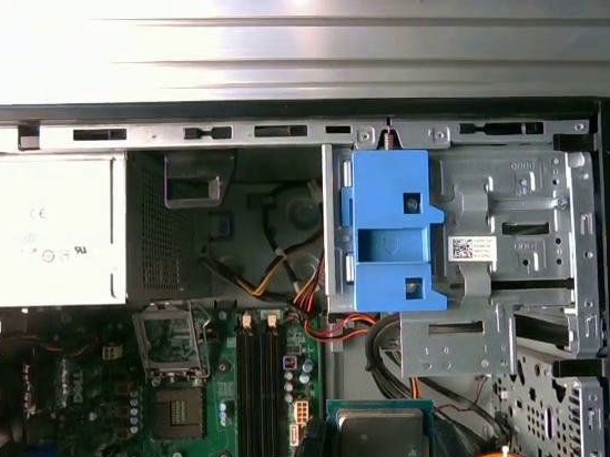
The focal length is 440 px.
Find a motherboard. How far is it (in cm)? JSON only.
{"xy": [220, 394], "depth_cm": 36.6}
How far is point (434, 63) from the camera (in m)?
0.40
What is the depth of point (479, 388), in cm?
38.5
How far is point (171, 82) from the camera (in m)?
0.39
